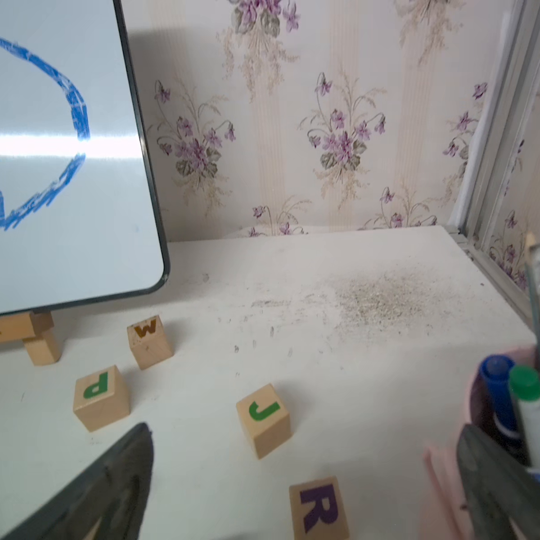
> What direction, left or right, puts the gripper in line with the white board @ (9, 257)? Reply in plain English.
With the gripper as reference, the white board @ (9, 257) sits to the left.
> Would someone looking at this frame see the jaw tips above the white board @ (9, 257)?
No.
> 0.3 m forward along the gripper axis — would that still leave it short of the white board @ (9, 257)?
no
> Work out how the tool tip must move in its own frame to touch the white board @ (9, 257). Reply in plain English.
In the end effector's own frame, reaching the white board @ (9, 257) takes a move of 0.264 m left, 0.024 m down and 0.180 m forward.
